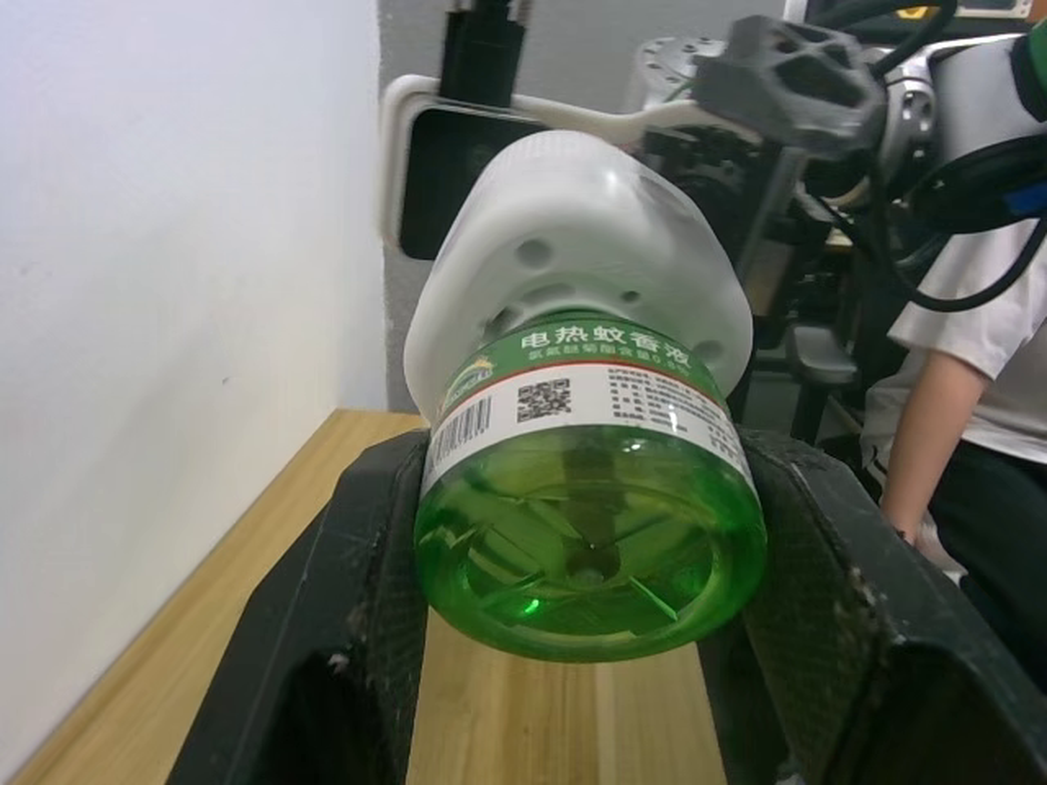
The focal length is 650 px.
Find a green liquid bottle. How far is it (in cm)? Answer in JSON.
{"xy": [591, 527], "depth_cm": 7.3}
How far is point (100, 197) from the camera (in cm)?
28.6
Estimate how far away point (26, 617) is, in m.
0.259
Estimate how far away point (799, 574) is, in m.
0.070
